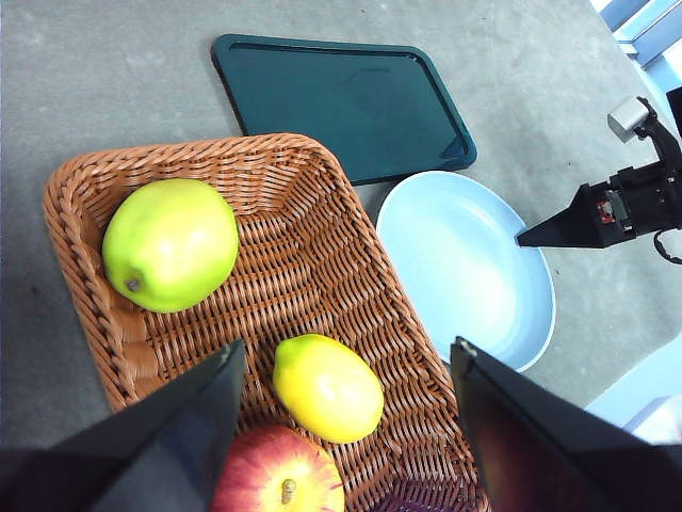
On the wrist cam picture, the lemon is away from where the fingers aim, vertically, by 0.10 metres down.
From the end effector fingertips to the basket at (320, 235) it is 0.25 metres.
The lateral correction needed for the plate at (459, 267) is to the right.
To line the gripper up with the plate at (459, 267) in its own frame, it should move 0.11 metres right and 0.10 metres down.
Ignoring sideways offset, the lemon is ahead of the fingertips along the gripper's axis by 0.13 metres.
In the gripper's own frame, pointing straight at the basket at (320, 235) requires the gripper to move down.
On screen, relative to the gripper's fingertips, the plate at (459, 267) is higher.
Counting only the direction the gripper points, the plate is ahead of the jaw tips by 0.33 metres.
